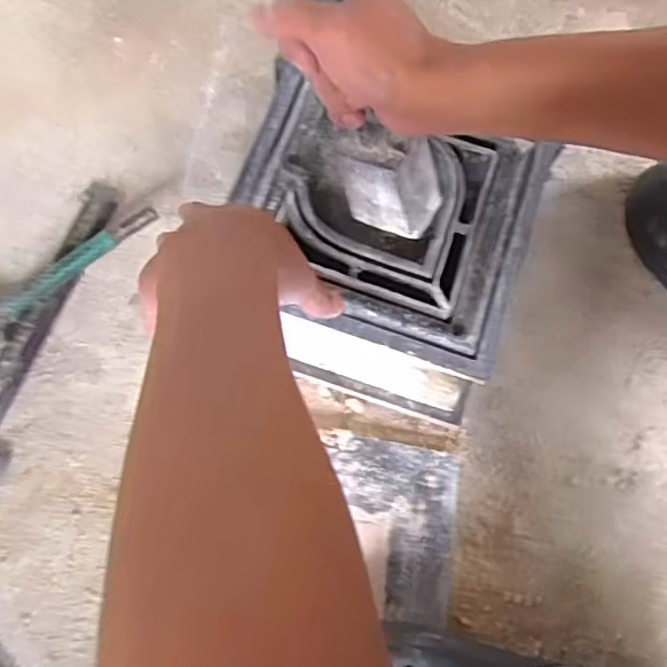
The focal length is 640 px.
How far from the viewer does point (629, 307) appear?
62.9 cm

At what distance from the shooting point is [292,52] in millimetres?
359

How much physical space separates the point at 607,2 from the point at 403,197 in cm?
49.2

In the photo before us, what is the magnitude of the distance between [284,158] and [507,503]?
356 mm

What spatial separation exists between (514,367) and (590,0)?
457mm

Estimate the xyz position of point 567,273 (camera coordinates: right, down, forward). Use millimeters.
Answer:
(234, -60, 638)

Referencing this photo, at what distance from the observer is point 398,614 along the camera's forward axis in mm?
533

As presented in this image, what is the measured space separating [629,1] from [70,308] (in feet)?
2.31

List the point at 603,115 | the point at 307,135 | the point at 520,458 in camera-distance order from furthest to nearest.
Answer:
the point at 520,458 > the point at 307,135 > the point at 603,115

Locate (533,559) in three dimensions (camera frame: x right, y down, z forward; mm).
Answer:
(176, 199, 559)

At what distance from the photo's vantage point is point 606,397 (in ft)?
1.97

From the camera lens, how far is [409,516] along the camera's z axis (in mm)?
556

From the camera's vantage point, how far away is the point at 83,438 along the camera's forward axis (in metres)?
0.58

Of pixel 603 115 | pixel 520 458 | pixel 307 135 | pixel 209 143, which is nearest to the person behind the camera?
pixel 603 115

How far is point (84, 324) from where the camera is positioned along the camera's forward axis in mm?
605

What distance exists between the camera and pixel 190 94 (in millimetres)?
681

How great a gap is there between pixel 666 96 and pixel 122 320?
47.4 cm

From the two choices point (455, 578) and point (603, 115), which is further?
point (455, 578)

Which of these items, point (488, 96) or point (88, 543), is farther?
point (88, 543)

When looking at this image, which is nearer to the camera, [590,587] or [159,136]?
[590,587]

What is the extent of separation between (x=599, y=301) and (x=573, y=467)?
0.546ft

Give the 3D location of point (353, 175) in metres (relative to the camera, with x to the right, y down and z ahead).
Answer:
(0.014, -0.111, 0.454)

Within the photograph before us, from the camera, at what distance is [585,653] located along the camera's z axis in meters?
0.54
